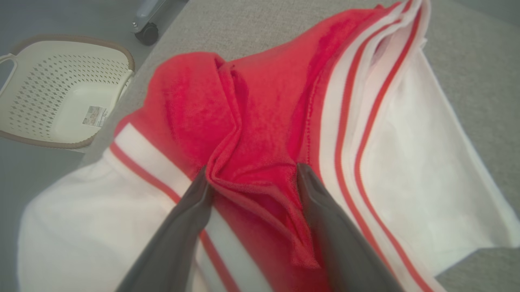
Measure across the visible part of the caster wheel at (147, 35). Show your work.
Physical size ≈ 6.6 cm
Edge pixels: (140, 42), (157, 27)
Size in the image = √((157 − 140)² + (42 − 27)²) = 23 px
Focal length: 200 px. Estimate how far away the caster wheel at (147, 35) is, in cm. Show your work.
Distance from the camera = focal length × physical size ÷ size in the image = 200 × 6.6 ÷ 23 = 57.4 cm
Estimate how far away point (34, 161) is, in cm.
49.6
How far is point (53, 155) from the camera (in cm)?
50.8
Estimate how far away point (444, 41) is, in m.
0.17
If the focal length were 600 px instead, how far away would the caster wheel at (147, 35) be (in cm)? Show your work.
Distance from the camera = focal length × physical size ÷ size in the image = 600 × 6.6 ÷ 23 = 172.2 cm
